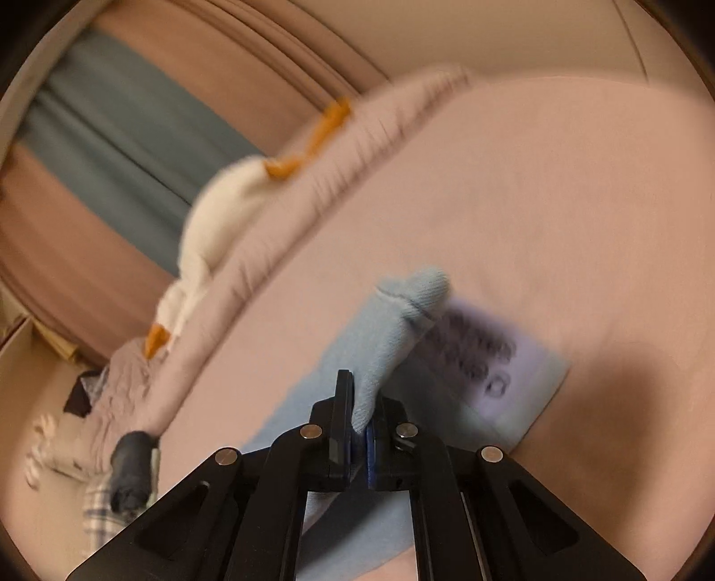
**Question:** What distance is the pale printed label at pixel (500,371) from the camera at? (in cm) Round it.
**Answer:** 13 centimetres.

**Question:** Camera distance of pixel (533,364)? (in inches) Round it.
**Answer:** 5 inches.

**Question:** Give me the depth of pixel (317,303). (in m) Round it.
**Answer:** 0.32 metres.

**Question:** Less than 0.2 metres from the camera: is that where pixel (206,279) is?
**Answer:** No.

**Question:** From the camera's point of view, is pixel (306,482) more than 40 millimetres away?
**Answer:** Yes.

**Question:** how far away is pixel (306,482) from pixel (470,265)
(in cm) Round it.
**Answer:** 18 centimetres.

